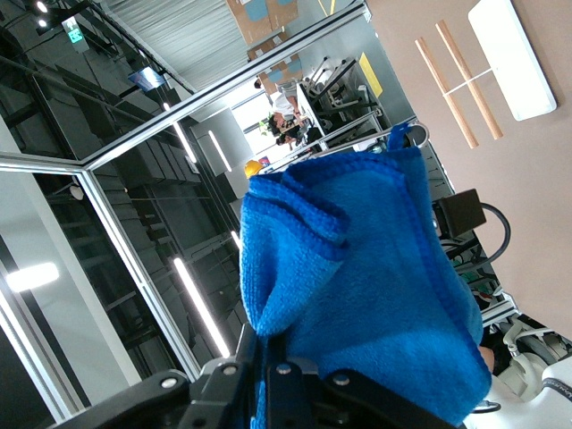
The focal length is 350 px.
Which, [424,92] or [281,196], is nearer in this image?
[281,196]

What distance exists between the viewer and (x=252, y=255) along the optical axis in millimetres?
137

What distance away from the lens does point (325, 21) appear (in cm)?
115.3

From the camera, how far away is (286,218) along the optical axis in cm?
13.0

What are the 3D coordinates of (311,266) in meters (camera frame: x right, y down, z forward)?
(0.009, 0.019, 0.129)

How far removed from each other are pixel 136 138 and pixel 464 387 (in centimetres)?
133.4

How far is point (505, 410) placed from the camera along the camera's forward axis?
0.58 metres

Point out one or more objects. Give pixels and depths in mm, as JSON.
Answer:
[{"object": "towel", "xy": [357, 278], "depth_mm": 140}]

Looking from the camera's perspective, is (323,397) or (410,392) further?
(410,392)

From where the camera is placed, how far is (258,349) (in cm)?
14.0

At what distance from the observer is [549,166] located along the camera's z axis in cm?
69.3

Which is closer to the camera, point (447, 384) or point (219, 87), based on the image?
point (447, 384)

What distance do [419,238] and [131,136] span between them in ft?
4.31

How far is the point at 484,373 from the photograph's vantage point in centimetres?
14.1

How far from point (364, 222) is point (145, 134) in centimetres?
126.4

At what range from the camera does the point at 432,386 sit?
0.457 ft

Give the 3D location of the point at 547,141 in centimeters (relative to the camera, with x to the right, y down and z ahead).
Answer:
(50.3, -14.4, 66.5)

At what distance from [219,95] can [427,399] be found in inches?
47.06
